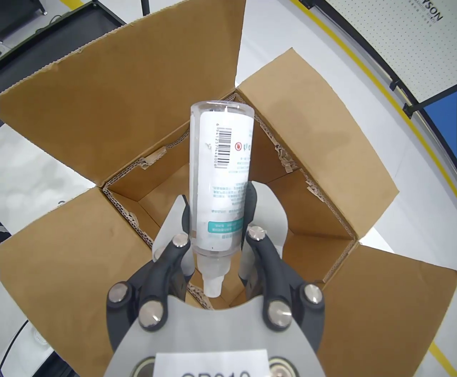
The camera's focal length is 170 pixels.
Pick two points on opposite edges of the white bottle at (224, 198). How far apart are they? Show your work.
Real size ≈ 3.3 cm
Endpoints: (189, 197), (244, 200)
Apparent size = √((244 - 189)² + (200 - 197)²) = 55 px
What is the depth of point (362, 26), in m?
1.422
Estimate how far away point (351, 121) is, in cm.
27.2
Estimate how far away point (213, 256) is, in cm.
10.8
